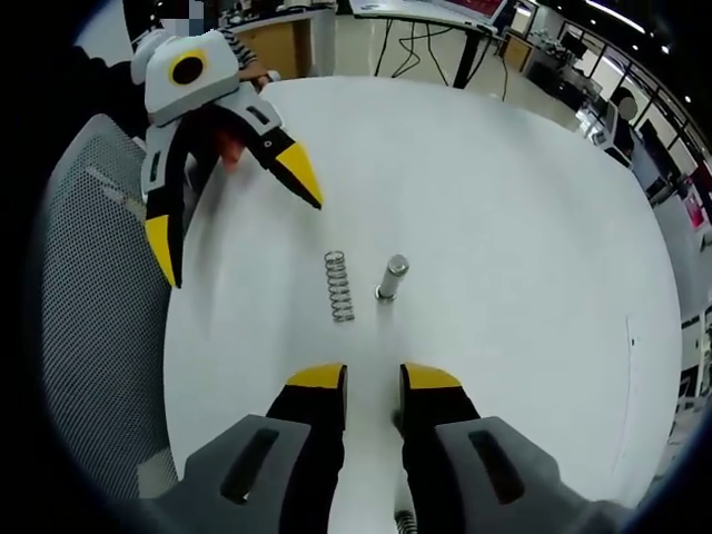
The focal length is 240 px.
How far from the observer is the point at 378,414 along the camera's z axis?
5.66 inches

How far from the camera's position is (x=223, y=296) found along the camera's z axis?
0.565 ft

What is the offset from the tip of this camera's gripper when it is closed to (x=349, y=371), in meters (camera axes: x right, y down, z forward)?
(-0.014, 0.015, 0.030)

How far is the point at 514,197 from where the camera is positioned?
0.756ft

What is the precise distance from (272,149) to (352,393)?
0.589 feet

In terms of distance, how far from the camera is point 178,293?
0.559 feet

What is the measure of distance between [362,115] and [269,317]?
0.895ft

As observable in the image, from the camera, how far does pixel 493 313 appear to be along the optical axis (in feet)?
0.579

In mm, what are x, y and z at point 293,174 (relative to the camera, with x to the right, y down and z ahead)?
(-47, -60, 144)

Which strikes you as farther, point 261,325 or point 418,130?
point 418,130

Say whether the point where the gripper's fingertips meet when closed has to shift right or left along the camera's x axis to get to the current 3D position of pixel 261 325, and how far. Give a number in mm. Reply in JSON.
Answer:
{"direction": "left", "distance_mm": 83}

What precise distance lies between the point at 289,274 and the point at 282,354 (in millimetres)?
64

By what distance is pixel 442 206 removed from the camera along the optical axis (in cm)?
21.6

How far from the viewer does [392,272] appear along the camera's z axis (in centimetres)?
12.5

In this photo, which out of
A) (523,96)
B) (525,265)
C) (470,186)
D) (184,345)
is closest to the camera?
(184,345)

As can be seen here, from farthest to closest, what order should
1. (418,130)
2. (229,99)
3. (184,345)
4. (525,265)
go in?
(418,130) → (525,265) → (184,345) → (229,99)

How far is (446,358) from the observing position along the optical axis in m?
0.161

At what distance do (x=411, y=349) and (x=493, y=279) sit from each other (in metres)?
0.098

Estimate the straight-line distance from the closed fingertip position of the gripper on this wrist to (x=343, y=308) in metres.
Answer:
0.059

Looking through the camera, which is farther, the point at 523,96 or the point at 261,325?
the point at 523,96

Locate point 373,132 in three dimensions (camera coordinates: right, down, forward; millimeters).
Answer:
(11, -160, 257)

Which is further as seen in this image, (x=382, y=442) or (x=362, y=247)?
(x=362, y=247)

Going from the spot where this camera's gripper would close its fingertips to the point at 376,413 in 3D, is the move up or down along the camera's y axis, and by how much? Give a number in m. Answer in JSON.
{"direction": "down", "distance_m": 0.045}

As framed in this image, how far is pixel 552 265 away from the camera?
198mm

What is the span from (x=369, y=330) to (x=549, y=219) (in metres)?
0.253

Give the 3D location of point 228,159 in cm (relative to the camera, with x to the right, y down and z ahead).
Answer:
(-12.2, -9.4, 17.1)

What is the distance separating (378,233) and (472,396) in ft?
0.516
